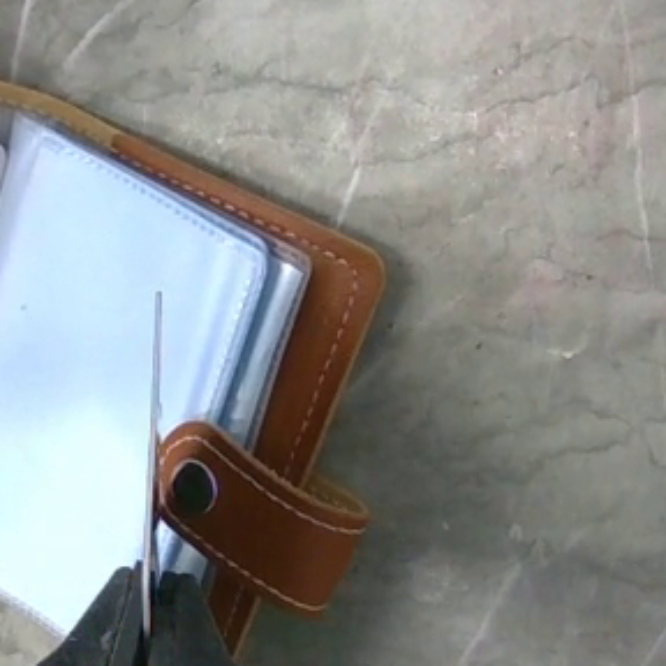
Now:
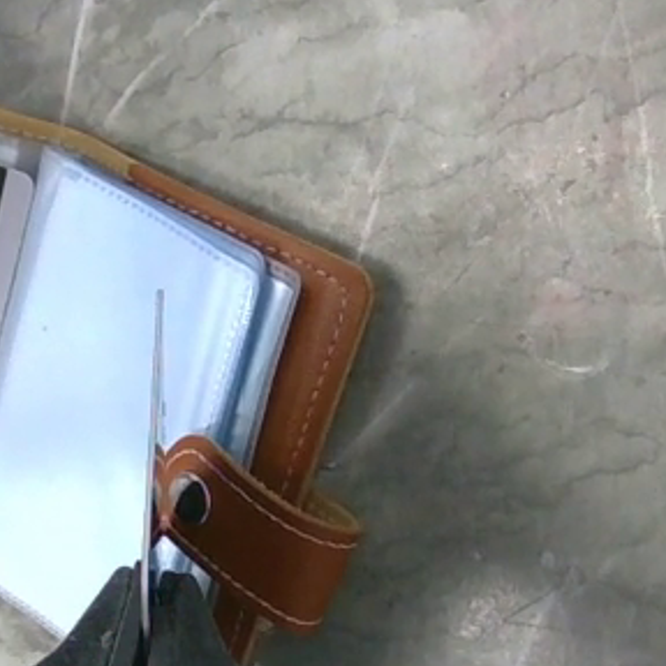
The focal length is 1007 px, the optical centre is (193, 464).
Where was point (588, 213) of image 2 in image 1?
[575, 198]
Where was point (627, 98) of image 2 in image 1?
[622, 86]
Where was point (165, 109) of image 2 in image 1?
[131, 57]
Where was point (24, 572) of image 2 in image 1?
out of view
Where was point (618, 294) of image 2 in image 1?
[600, 280]
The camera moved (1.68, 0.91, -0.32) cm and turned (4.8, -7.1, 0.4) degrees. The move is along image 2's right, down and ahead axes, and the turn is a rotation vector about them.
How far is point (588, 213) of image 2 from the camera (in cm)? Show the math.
Match in image 1: (575, 198)
Lens distortion: small
Without the rotation = (575, 198) rotated by (-4.8, 7.1, -0.4) degrees = (715, 271)
Shift in x = 715 - 588 = 127 px
Pixels from centre = 715 - 193 = 522 px
Depth = (focal length * move right - pixels from centre * move ahead) / shift = (1007 * 1.68 - 522 * (-0.32)) / 127 = (1691.76 - (-167.04)) / 127 = 1858.8 / 127 = 14.6 cm
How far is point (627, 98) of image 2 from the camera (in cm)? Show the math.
Match in image 1: (622, 86)
Lens distortion: small
Without the rotation = (622, 86) rotated by (-4.8, 7.1, -0.4) degrees = (761, 156)
Shift in x = 761 - 627 = 134 px
Pixels from centre = 761 - 193 = 568 px
Depth = (focal length * move right - pixels from centre * move ahead) / shift = (1007 * 1.68 - 568 * (-0.32)) / 134 = (1691.76 - (-181.76)) / 134 = 1873.52 / 134 = 14.0 cm
